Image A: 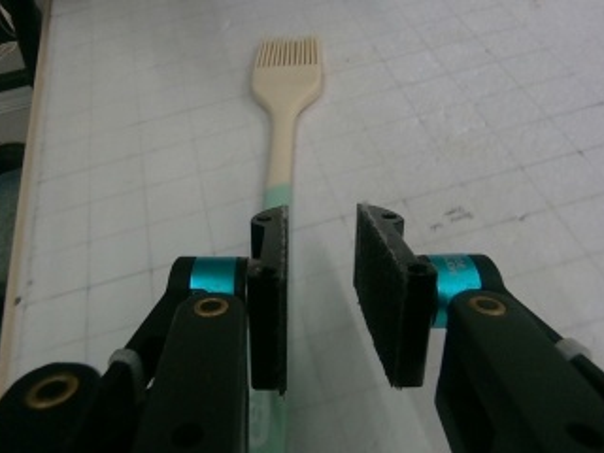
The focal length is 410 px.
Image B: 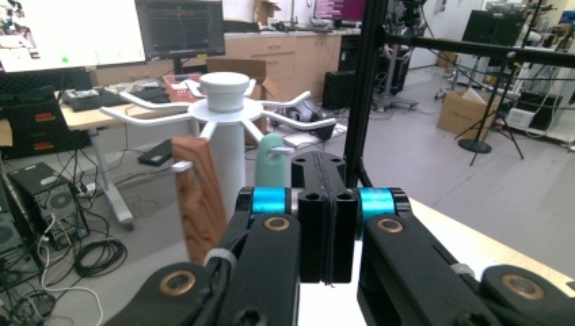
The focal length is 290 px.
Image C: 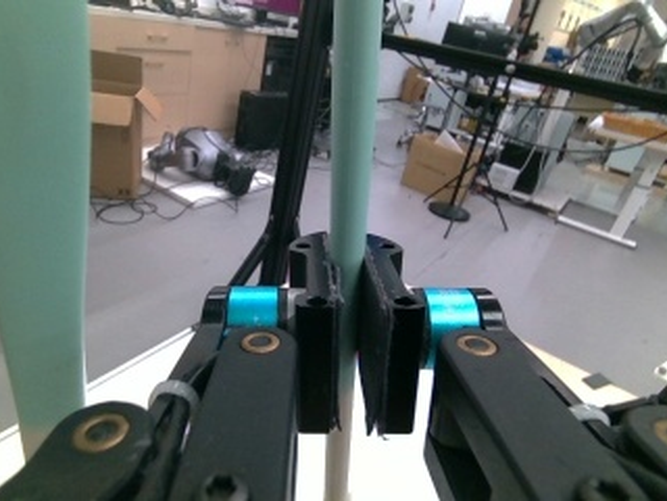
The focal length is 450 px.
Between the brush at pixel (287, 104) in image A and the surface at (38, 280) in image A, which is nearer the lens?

The surface at (38, 280) in image A

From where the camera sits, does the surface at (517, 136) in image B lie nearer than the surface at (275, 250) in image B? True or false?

False

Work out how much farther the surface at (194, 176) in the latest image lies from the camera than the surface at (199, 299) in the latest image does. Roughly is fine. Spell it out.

Eighty-five centimetres

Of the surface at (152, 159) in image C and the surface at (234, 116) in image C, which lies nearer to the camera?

The surface at (152, 159) in image C

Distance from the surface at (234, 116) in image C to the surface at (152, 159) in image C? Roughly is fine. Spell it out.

One hundred two centimetres

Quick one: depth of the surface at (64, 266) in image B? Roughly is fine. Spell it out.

One hundred thirty-three centimetres

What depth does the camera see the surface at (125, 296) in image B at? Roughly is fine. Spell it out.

One hundred twenty-two centimetres

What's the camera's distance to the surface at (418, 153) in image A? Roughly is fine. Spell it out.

Sixteen centimetres

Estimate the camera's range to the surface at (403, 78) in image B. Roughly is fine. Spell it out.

Four hundred sixteen centimetres

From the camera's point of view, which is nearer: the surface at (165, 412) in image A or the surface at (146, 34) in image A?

The surface at (165, 412) in image A

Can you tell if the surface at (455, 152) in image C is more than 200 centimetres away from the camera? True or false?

True

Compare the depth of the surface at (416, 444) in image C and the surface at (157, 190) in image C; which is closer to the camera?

The surface at (416, 444) in image C

